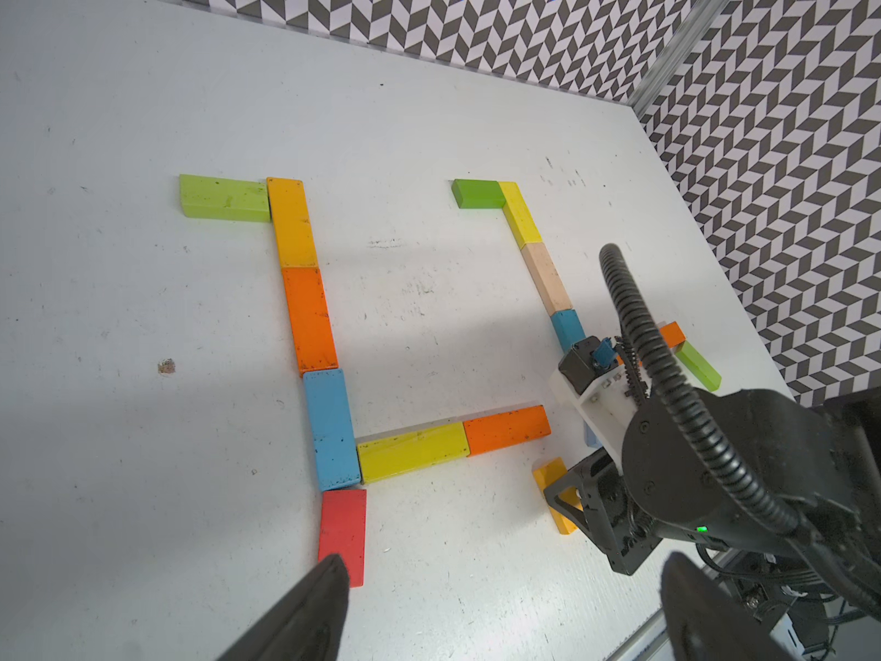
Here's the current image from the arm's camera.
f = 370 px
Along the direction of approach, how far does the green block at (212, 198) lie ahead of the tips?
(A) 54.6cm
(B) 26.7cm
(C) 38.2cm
B

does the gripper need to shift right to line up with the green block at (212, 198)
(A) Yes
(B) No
B

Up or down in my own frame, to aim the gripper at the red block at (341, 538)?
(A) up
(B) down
B

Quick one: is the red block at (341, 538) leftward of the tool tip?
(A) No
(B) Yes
B

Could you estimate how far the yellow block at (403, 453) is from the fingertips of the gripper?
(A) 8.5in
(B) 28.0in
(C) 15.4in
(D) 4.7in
A

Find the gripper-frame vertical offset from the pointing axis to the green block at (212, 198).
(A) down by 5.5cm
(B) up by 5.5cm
B

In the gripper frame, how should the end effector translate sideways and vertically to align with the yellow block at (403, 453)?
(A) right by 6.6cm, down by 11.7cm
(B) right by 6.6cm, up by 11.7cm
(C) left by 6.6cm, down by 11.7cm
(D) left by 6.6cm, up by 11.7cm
C

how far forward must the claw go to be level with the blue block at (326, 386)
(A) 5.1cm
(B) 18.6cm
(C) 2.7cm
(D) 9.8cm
B

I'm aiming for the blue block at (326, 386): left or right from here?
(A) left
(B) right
A

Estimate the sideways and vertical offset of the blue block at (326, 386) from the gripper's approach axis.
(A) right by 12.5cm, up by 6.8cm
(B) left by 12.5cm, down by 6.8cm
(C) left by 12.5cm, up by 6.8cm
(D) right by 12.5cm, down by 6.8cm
B

